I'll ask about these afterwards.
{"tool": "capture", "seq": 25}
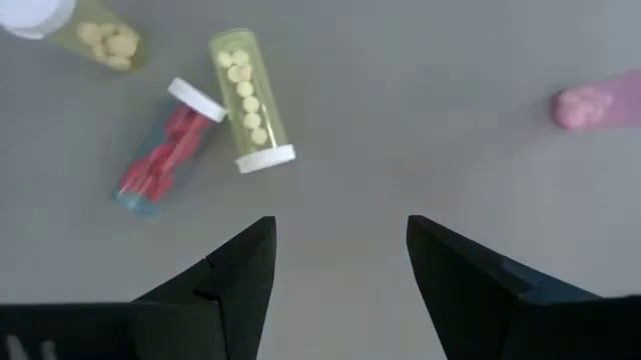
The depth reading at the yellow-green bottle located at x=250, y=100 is 155 mm.
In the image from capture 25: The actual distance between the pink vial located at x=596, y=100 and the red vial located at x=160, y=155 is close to 207 mm.
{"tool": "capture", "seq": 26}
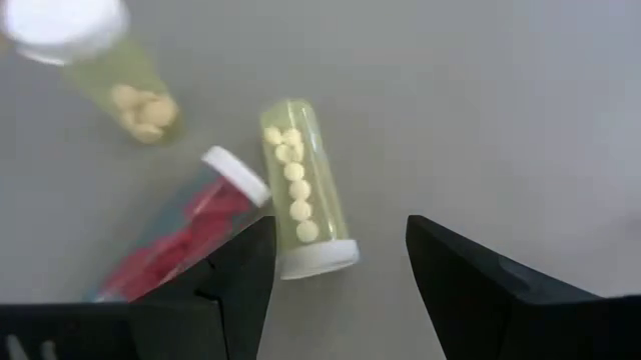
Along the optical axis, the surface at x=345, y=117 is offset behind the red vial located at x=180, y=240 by 34 mm.
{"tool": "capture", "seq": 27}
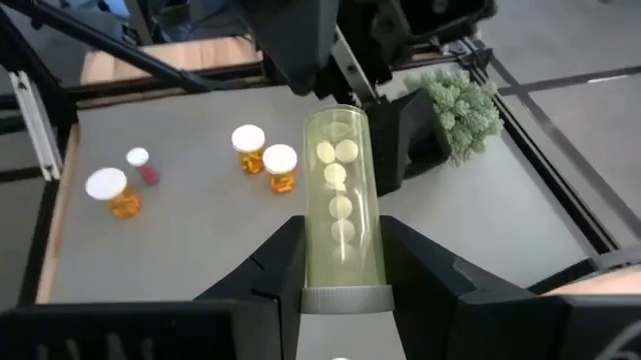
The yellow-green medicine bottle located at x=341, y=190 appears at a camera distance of 94 mm.
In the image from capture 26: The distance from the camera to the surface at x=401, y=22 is 163 mm.
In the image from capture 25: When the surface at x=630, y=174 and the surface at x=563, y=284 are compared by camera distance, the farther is the surface at x=630, y=174.
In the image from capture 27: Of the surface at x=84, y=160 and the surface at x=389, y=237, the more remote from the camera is the surface at x=84, y=160.
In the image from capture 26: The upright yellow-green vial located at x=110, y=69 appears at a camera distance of 93 mm.
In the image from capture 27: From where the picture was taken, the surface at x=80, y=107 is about 559 mm away.
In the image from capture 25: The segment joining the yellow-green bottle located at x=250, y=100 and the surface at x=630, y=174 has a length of 206 mm.
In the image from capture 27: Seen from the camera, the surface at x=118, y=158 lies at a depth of 506 mm.
